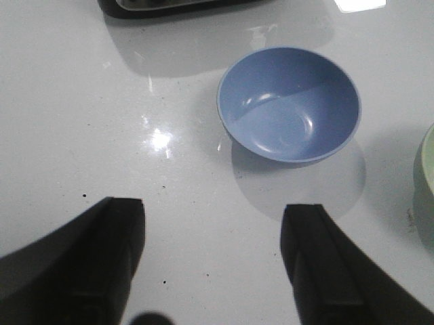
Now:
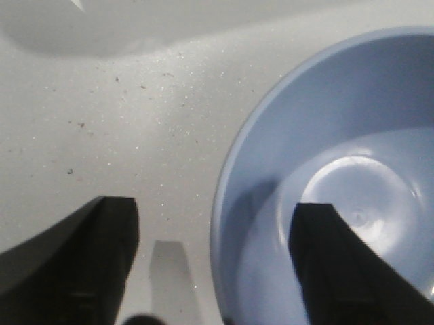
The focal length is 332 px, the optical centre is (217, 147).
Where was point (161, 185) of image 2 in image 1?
[193, 120]
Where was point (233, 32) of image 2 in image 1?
[224, 66]
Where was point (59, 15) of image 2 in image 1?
[153, 61]
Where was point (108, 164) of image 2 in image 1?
[170, 113]
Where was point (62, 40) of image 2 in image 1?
[153, 70]
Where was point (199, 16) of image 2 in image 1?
[210, 61]
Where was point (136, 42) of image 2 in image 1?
[184, 70]
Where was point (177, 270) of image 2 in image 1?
[200, 153]
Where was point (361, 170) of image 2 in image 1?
[281, 113]
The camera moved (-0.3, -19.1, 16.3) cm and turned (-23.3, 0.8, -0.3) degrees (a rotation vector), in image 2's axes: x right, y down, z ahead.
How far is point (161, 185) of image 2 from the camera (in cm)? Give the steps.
Same point in image 1: (193, 120)
Lens distortion: small
With the camera's turn undone = (193, 120) rotated by (23.3, -0.8, 0.3) degrees = (185, -29)
Disparity in y = -29 - 185 = -214 px
Pixels from centre = -29 - 147 = -176 px
Depth = (focal length × move down - pixels from centre × move ahead) / disparity = (332 × (-19.1) - (-176) × 16.3) / (-214) = (-6341.2 - (-2868.8)) / (-214) = -3472.4 / (-214) = 16.2 cm
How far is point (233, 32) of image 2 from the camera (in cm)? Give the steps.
Same point in image 1: (224, 66)
Lens distortion: small
With the camera's turn undone = (224, 66) rotated by (23.3, -0.8, 0.3) degrees = (221, -103)
Disparity in y = -103 - 32 = -135 px
Pixels from centre = -103 - 147 = -250 px
Depth = (focal length × move down - pixels from centre × move ahead) / disparity = (332 × (-19.1) - (-250) × 16.3) / (-135) = (-6341.2 - (-4075)) / (-135) = -2266.2 / (-135) = 16.8 cm
